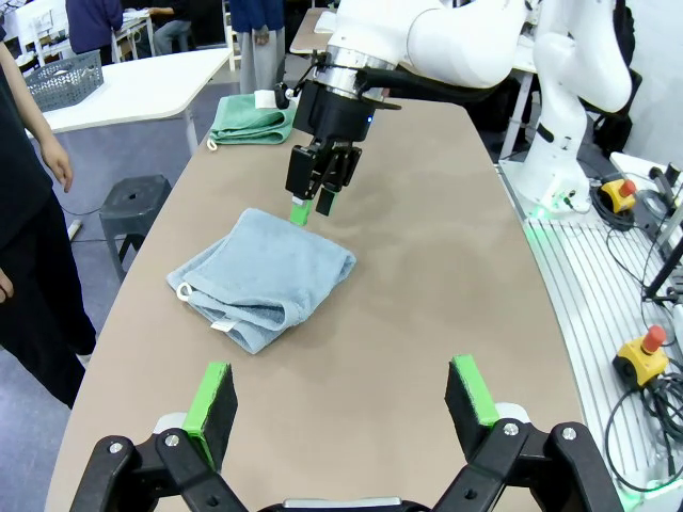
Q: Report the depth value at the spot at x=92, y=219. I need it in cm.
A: 192.6
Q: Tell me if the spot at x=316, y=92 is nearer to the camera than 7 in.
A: Nope
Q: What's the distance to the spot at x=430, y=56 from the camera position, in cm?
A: 39.2
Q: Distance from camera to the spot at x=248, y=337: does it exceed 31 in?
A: Nope
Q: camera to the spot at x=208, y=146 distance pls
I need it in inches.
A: 29.1
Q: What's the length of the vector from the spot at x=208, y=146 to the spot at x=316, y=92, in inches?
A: 15.0
